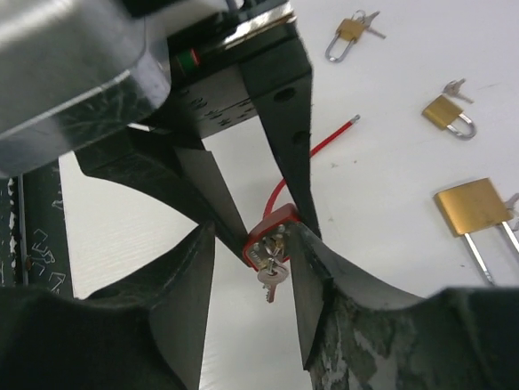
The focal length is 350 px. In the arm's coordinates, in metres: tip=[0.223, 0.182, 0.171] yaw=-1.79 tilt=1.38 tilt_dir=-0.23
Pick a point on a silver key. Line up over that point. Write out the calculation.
Silver key: at (451, 90)
Where the gripper would land: (249, 255)
Error right in the image ≈ 0.246 m
Error up in the image ≈ 0.247 m
Image right, in the arm's axes = (cos(yaw), sin(yaw)) = (cos(-1.79), sin(-1.79)) = (-0.217, -0.976)
Image up, in the arm's axes = (-sin(yaw), cos(yaw)) = (0.976, -0.217)
Move = error right · image right + error up · image up = 0.246 · (-0.217, -0.976) + 0.247 · (0.976, -0.217) = (0.188, -0.294) m
Target = tip + move = (0.223, 0.182) + (0.188, -0.294) = (0.411, -0.112) m
Length of the move = √(0.188² + (-0.294)²) = 0.349 m
Lined up to begin with (within 0.02 m)? 0.349 ≥ 0.02, so no
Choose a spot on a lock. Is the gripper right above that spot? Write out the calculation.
Lock: at (443, 111)
Where the gripper would land: (249, 255)
Error right in the image ≈ 0.221 m
Error up in the image ≈ 0.207 m
Image right, in the arm's axes = (cos(yaw), sin(yaw)) = (cos(-1.79), sin(-1.79)) = (-0.217, -0.976)
Image up, in the arm's axes = (-sin(yaw), cos(yaw)) = (0.976, -0.217)
Move = error right · image right + error up · image up = 0.221 · (-0.217, -0.976) + 0.207 · (0.976, -0.217) = (0.154, -0.261) m
Target = tip + move = (0.223, 0.182) + (0.154, -0.261) = (0.377, -0.079) m
Length of the move = √(0.154² + (-0.261)²) = 0.303 m
Lined up (within 0.02 m)? 0.303 ≥ 0.02, so no
